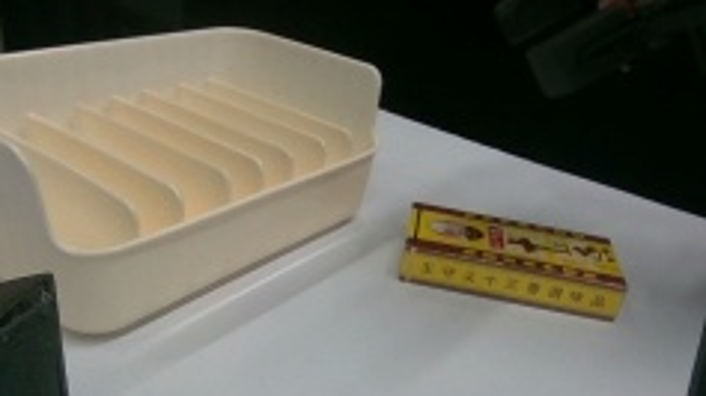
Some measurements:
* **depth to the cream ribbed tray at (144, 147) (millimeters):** 340
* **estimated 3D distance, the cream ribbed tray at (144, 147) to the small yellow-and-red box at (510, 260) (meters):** 0.21
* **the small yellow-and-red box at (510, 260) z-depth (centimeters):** 35
